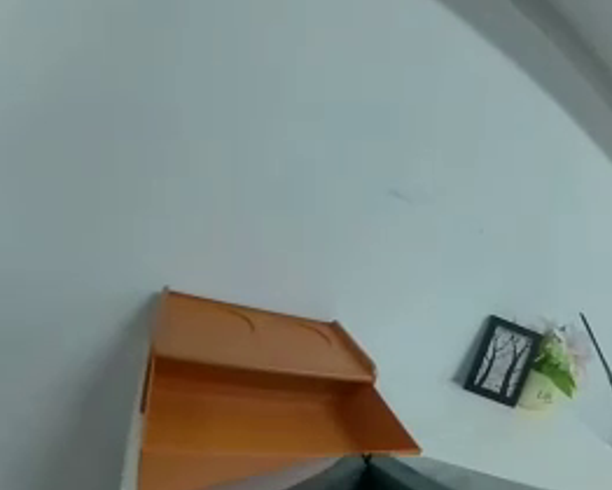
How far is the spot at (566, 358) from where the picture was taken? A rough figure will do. It's roughly 54 cm from the lens.
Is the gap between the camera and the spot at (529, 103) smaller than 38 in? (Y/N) Y
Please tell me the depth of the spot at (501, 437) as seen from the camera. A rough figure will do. 47 cm, roughly.
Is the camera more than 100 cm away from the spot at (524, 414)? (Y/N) N
